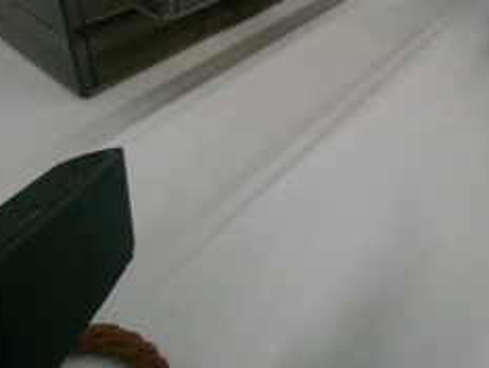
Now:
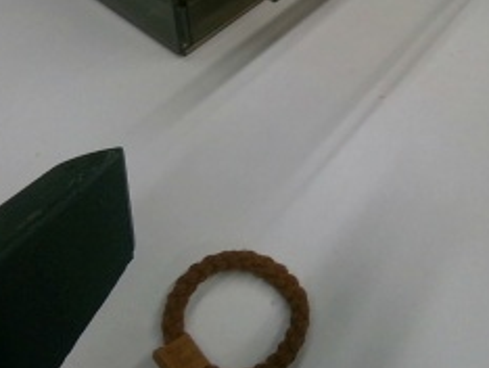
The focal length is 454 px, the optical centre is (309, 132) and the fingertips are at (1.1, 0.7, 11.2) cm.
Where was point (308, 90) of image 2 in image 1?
[222, 139]
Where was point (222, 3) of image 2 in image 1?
[138, 48]
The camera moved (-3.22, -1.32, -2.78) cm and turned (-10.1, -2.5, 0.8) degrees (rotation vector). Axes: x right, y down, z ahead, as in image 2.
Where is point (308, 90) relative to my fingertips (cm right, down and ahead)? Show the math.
In image 1: (222, 139)
Lens distortion: small
With the camera's turn undone = (222, 139) rotated by (10.1, 2.5, -0.8) degrees = (241, 60)
Shift in x = 241 - 308 = -67 px
Pixels from centre = 241 - 309 = -68 px
Depth = (focal length * move right - pixels from centre * move ahead) / shift = (454 * (-3.22) - (-68) * (-2.78)) / (-67) = (-1461.88 - 189.04) / (-67) = -1650.92 / (-67) = 24.6 cm
Right of the camera = (x - centre x) * depth / focal length = (308 - 309) * 24.6 / 454 = -0.1 cm
Down from the camera = (y - centre y) * depth / focal length = (90 - 132) * 24.6 / 454 = -2.3 cm
Offset = (right, down, depth) - fingertips = (-0.1, -2.3, 24.6) - (1.1, 0.7, 11.2) = (-1.2, -3.0, 13.4) cm
Between the fingers? no
